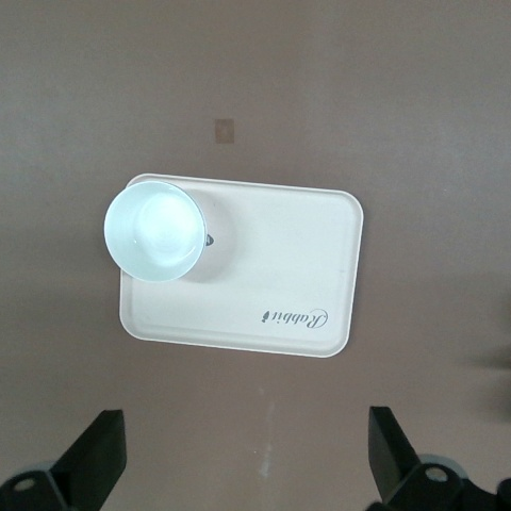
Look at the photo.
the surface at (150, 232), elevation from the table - 0.017 m
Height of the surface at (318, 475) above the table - 0.000 m
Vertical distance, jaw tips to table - 0.382 m
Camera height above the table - 0.534 m
